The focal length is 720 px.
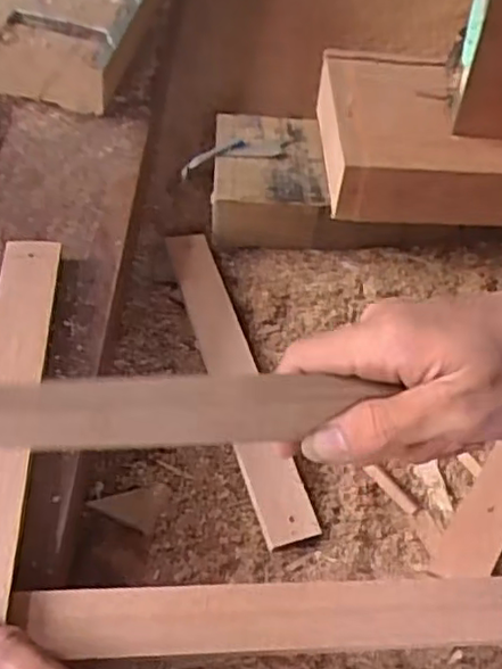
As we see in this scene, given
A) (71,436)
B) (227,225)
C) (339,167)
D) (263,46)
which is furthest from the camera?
(263,46)

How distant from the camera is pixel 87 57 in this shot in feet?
2.080

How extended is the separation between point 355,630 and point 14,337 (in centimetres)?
28.4

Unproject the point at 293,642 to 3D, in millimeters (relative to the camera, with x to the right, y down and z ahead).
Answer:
(23, 165, 380)

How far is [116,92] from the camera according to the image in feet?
2.237

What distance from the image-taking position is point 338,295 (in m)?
0.624

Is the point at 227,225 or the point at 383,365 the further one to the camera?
the point at 227,225

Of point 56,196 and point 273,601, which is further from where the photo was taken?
point 56,196

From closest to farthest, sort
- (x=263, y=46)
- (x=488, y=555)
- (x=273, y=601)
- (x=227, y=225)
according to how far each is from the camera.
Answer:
(x=273, y=601) < (x=488, y=555) < (x=227, y=225) < (x=263, y=46)

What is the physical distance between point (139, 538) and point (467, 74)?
0.410 metres

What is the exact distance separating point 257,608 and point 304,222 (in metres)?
0.347

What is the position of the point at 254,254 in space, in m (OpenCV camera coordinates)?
(0.004, -0.072, 0.654)

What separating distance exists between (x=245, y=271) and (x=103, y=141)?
16.6cm

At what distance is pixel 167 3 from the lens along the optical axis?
2.655ft

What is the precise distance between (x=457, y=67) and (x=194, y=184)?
0.257m

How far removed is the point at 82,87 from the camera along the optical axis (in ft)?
2.135

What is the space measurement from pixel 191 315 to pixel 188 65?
0.374 m

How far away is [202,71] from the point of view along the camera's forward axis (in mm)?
856

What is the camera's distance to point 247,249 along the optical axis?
0.658 m

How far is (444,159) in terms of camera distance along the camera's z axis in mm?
564

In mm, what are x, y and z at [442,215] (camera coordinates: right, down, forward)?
(161, -100, 601)

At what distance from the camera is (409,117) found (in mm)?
605

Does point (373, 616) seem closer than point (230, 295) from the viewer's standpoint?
Yes
